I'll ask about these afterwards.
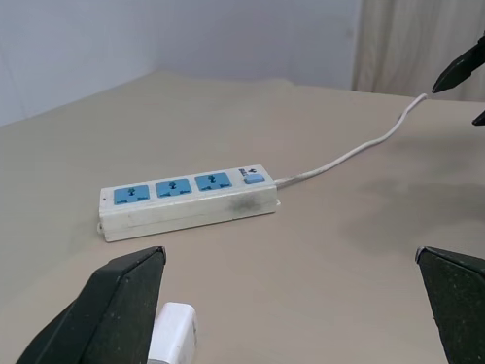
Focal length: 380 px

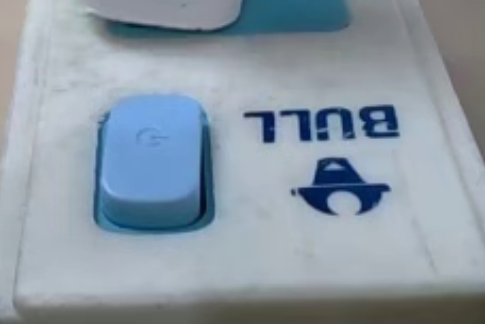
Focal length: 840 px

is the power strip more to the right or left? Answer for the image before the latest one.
left
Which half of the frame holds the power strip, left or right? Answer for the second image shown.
right
